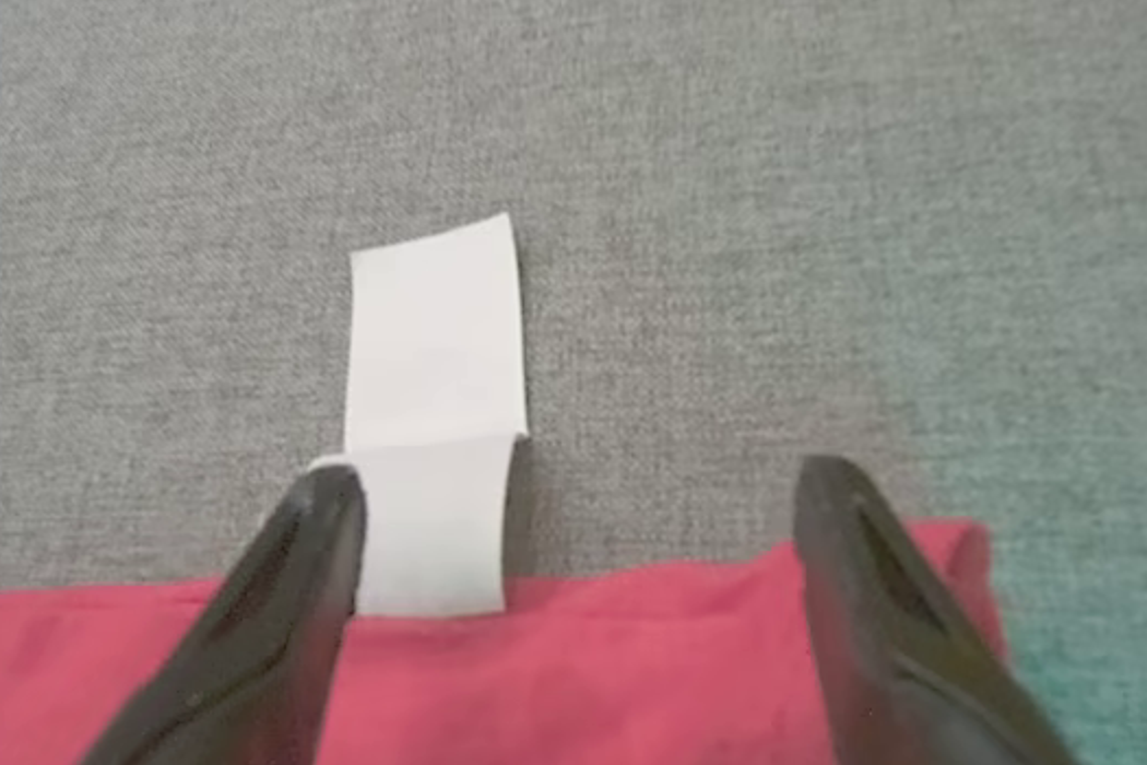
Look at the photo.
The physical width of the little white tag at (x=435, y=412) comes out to 2.5 centimetres.
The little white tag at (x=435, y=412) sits 14.2 centimetres from the camera.
